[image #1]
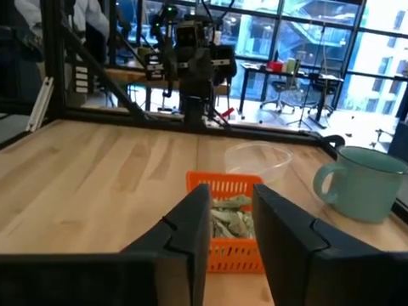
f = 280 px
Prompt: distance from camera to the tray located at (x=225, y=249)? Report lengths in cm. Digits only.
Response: 28.8

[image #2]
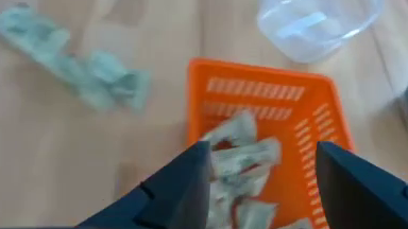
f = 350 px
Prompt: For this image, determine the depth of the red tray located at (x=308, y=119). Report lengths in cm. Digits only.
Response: 26.8

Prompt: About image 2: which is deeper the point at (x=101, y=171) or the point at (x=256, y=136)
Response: point at (x=256, y=136)

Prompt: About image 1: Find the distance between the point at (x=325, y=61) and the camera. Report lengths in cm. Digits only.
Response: 418.4

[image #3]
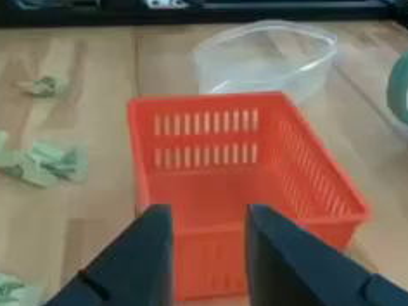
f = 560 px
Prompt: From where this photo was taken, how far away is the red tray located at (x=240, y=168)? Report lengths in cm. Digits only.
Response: 41.3

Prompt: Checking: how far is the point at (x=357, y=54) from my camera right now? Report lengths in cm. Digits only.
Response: 64.1

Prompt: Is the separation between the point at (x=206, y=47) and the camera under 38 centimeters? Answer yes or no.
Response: no

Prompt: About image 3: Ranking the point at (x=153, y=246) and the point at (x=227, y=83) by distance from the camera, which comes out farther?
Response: point at (x=227, y=83)

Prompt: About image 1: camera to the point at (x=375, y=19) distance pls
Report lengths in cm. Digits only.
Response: 399.8

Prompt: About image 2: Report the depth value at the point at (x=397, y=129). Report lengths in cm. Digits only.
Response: 32.5

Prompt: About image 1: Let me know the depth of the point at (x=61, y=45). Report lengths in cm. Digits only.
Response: 69.0

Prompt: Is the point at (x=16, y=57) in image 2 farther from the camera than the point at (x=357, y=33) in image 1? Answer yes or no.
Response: no

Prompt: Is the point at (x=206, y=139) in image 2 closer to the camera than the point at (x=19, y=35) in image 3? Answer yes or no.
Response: yes

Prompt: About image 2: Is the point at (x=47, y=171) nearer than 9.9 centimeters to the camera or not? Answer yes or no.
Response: no

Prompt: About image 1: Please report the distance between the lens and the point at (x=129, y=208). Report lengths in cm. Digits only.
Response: 39.9

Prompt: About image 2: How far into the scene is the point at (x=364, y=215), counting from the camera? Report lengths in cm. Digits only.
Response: 7.4

